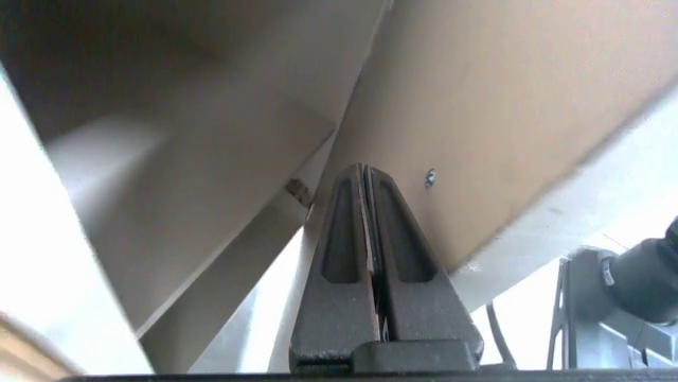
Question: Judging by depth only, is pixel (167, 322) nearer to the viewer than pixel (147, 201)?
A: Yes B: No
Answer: B

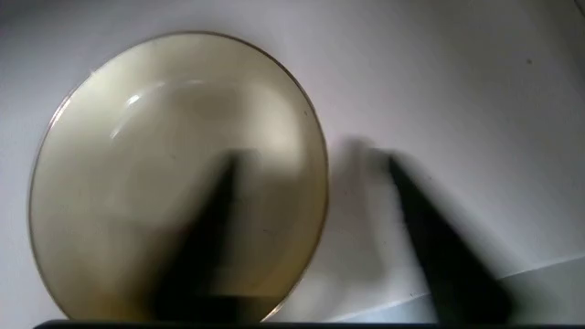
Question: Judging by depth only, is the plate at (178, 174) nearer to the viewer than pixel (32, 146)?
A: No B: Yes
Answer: B

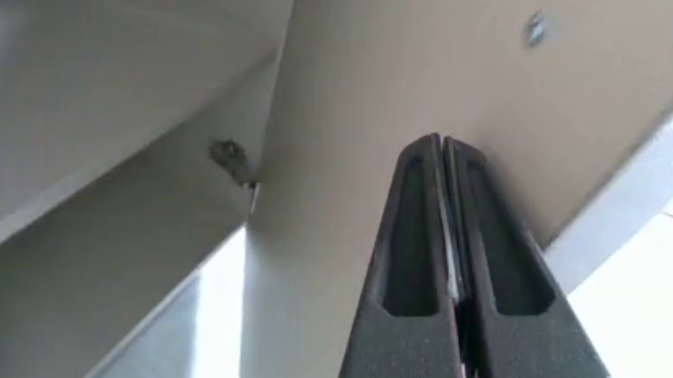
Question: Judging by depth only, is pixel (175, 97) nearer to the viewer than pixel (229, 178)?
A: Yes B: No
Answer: A

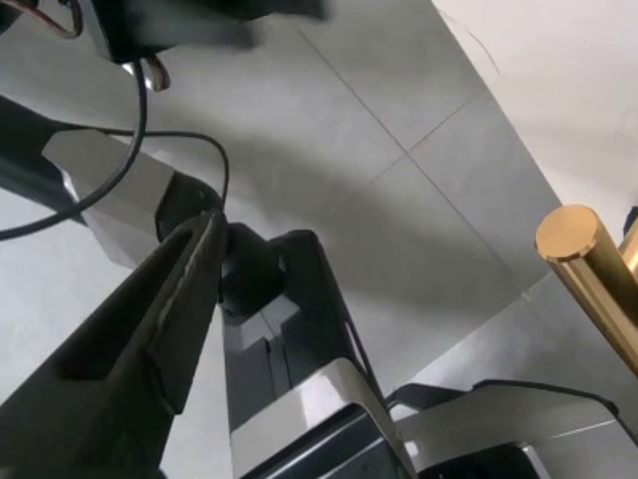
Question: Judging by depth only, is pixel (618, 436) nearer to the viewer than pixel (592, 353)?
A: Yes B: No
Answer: A

